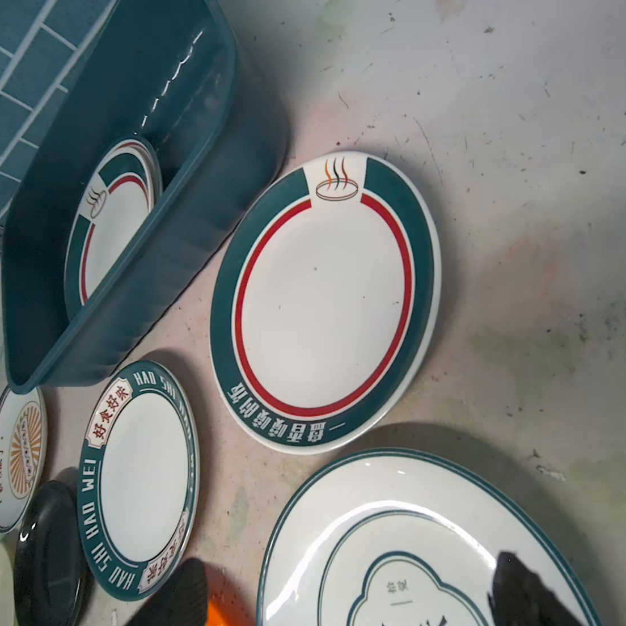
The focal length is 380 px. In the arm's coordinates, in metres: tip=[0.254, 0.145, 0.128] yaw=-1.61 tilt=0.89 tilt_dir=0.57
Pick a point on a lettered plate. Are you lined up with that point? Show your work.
Lettered plate: pixel (138, 459)
Going straight down, the gripper lands at: (467, 516)
Gap right in the picture ≈ -0.306 m
Gap up in the picture ≈ 0.021 m
Picture right, in the arm's axes = (cos(yaw), sin(yaw)) = (cos(-1.61), sin(-1.61)) = (-0.039, -0.999)
Picture up, in the arm's axes = (-sin(yaw), cos(yaw)) = (0.999, -0.039)
Move = gap right * picture right + gap up * picture up = -0.306 * (-0.039, -0.999) + 0.021 * (0.999, -0.039) = (0.033, 0.305) m
Goal = tip + move = (0.254, 0.145) + (0.033, 0.305) = (0.287, 0.450) m
Length of the move = sqrt(0.033^2 + 0.305^2) = 0.307 m
Lined up (within 0.02 m)? 0.307 >= 0.02, so no
